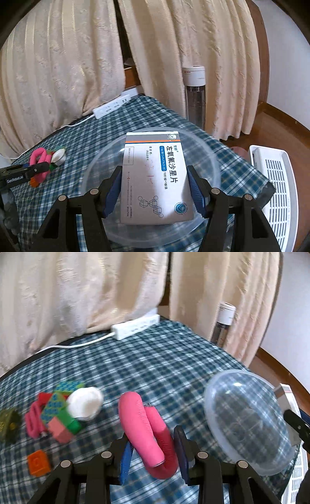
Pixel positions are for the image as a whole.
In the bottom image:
Would you say the white round lid @ x=85, y=403 is behind point x=126, y=350, depth-wise, from the camera's view?
no

Tell me the distance from the viewpoint to the pink U-shaped tube @ x=146, y=433. (in metres) Leave out the unit.
0.090

Depth estimate for point x=117, y=458, please. (in metres) Leave out the unit.
0.069

The patterned teal box @ x=54, y=404 and the pink block @ x=60, y=431: which is further from the camera?
patterned teal box

checking depth order, the checked tablecloth @ x=164, y=374 or the bowl @ x=247, y=426 nearer the camera?
bowl

How far is the green block @ x=71, y=423 from where the picture was taken? (in metres) Leave out the unit.
0.164

